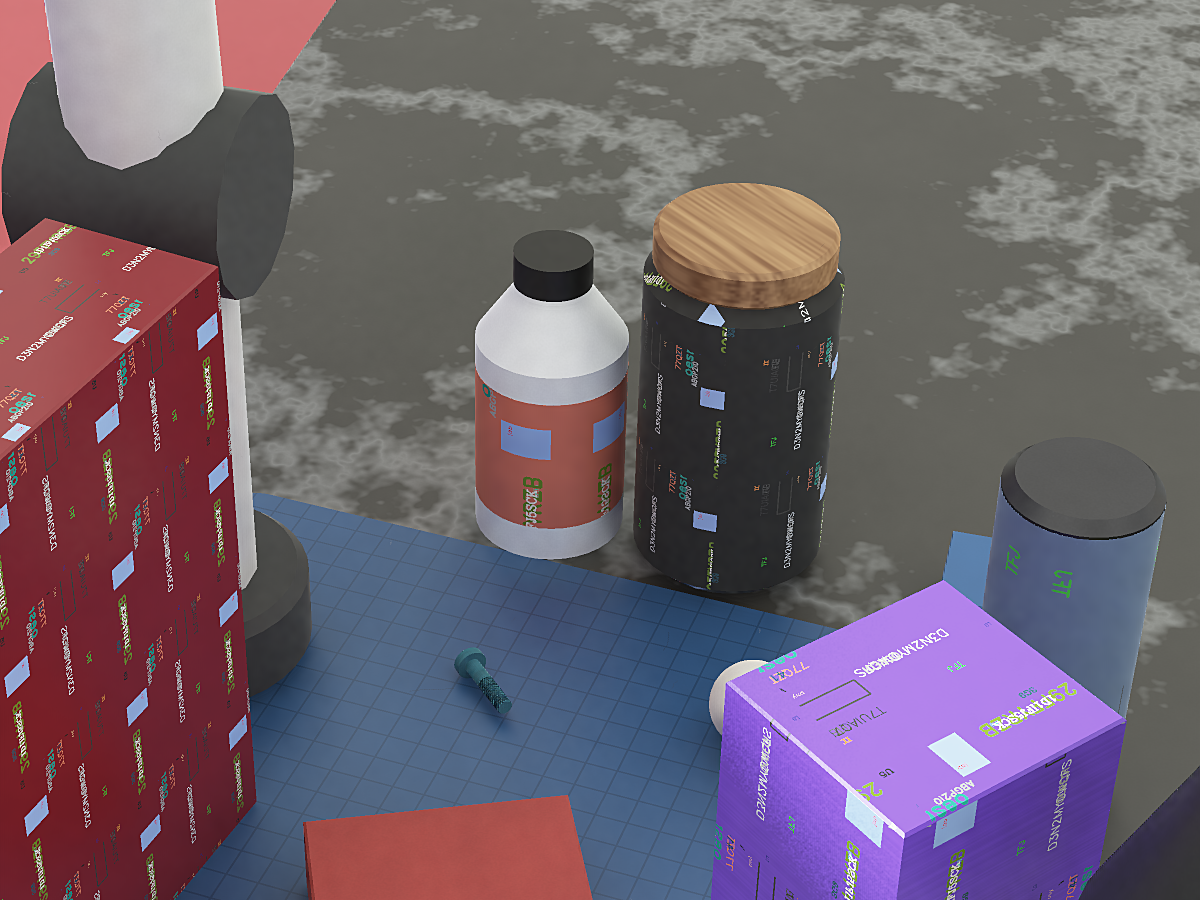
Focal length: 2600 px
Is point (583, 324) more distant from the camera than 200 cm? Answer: nope
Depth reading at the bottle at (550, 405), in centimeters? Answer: I'd say 96.9 cm.
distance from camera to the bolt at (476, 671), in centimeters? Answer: The camera is 94.4 cm from the bolt at (476, 671).
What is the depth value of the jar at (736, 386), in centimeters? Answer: About 93.4 cm.
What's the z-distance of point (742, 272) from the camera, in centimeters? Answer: 91.2 cm.
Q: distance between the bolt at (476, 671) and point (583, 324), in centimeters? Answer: ~13.4 cm
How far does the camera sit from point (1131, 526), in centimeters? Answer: It's about 82.0 cm away.
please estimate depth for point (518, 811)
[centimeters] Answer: It's 85.6 cm away.
